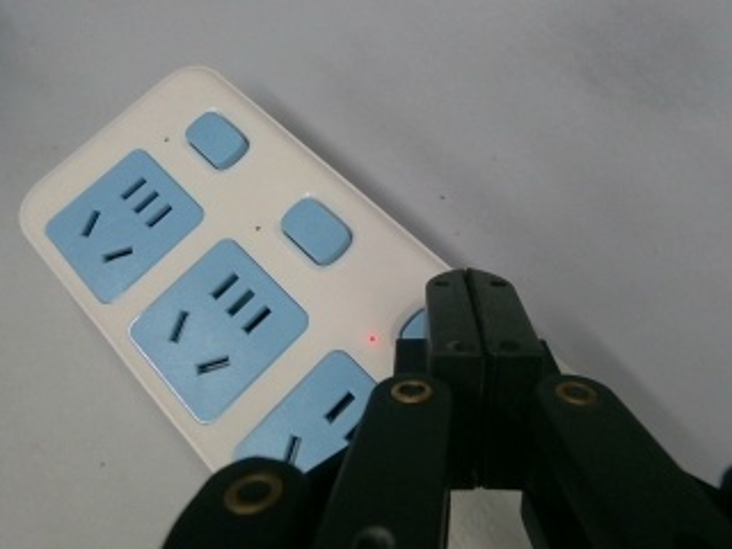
- The surface at (666, 293) is how far from the camera?
a: 21 cm
b: 13 cm
- b
- please estimate depth for the small red light seen at (371, 337)
a: 11 cm
b: 6 cm
c: 20 cm
- a
- How far does the surface at (60, 26) lie from the point of view of this shot?
a: 22 cm
b: 46 cm
c: 10 cm
d: 97 cm
- a
- The surface at (1, 410) and the surface at (188, 184): which of them is farther from the lens?
a: the surface at (1, 410)
b: the surface at (188, 184)
- a
- For this image, is the surface at (641, 218) less than 30 cm away from the camera?
a: Yes
b: No
- a
- Estimate the distance between the camera and the surface at (319, 46).
a: 35 cm
b: 19 cm
- b
- Q: distance between the small red light seen at (371, 337) and the surface at (641, 218)?
a: 35 cm
b: 18 cm
c: 9 cm
d: 5 cm
- c
- Any idea how far the surface at (188, 184) is from the surface at (1, 410)?
a: 6 cm
b: 14 cm
c: 9 cm
- c
